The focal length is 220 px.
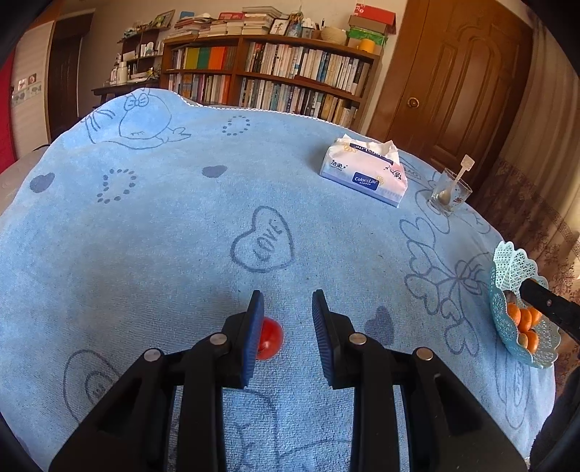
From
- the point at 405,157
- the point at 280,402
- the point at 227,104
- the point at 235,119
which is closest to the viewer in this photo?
the point at 280,402

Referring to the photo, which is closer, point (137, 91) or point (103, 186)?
point (103, 186)

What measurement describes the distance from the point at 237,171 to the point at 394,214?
220mm

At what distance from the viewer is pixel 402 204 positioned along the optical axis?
12.28 inches

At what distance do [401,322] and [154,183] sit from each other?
0.292m

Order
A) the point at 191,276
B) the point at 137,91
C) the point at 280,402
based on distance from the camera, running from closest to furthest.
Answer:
the point at 280,402
the point at 191,276
the point at 137,91

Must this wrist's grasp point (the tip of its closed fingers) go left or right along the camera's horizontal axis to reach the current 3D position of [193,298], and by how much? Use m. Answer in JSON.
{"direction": "left", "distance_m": 0.067}

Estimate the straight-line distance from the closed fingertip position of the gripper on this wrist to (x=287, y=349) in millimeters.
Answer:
40

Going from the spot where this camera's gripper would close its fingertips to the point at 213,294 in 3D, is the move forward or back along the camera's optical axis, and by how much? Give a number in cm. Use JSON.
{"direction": "forward", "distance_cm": 2.2}

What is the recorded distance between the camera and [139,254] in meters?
0.156

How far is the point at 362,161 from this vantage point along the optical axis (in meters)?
0.286

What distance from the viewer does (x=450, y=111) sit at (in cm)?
88.8

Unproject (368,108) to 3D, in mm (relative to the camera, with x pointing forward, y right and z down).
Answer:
(1124, 491, -799)

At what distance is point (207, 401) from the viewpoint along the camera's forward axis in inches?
1.85

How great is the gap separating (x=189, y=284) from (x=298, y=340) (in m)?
0.089

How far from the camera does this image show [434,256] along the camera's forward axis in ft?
0.805

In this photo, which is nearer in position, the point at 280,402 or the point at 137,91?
the point at 280,402

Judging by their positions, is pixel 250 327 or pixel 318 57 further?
pixel 318 57

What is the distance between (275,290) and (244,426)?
103 millimetres

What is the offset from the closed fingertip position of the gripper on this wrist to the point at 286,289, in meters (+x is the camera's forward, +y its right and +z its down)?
(0.041, -0.001, 0.004)

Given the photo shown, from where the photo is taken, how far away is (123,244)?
6.17 inches

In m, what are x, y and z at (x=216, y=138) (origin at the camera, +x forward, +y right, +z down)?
(0.330, -0.118, -0.167)

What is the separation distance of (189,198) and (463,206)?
0.548 metres

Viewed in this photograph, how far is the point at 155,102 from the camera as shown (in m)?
0.272

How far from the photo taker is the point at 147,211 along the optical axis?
0.617 feet

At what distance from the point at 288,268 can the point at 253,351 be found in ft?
0.353

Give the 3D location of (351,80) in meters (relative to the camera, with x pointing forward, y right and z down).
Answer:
(0.931, 0.338, -0.841)
